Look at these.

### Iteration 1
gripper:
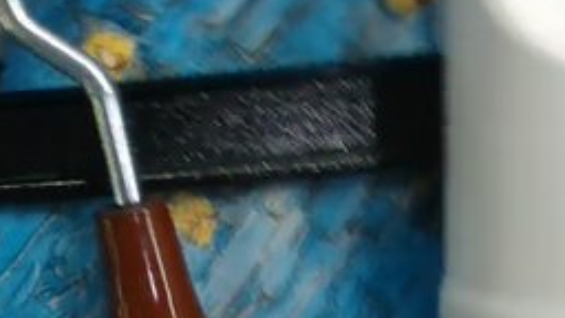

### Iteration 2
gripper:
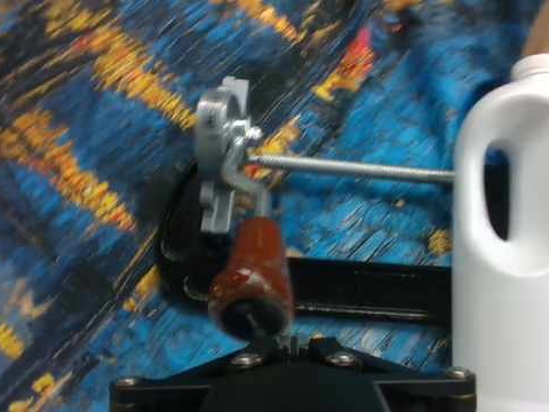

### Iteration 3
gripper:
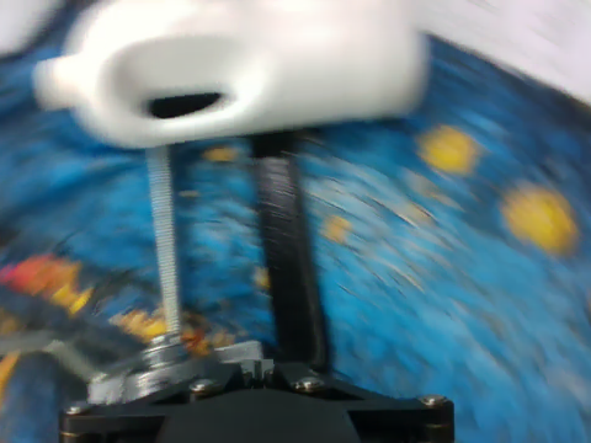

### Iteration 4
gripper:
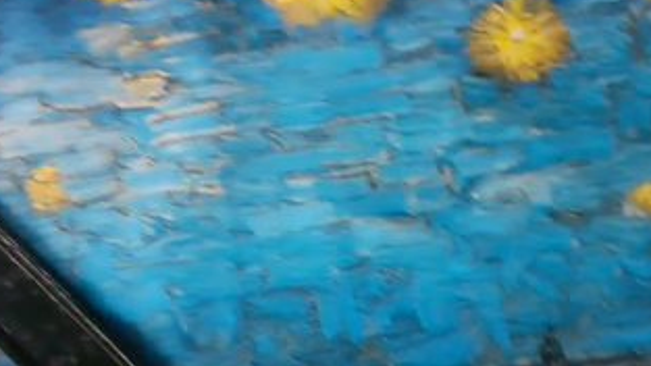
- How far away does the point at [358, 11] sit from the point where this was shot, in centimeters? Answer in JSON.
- {"estimate_cm": 49}
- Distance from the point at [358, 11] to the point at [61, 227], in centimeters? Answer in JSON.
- {"estimate_cm": 19}
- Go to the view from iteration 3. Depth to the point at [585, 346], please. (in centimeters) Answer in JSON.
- {"estimate_cm": 49}
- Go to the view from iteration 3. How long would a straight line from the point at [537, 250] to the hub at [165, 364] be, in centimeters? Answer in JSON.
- {"estimate_cm": 33}
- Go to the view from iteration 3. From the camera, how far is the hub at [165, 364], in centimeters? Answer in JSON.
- {"estimate_cm": 41}
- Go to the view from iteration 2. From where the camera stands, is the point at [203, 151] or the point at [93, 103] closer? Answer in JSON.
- {"estimate": "point at [203, 151]"}
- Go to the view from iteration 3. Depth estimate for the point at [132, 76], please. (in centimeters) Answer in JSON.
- {"estimate_cm": 43}
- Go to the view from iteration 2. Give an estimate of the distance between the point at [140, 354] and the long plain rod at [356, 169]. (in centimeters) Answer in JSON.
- {"estimate_cm": 23}
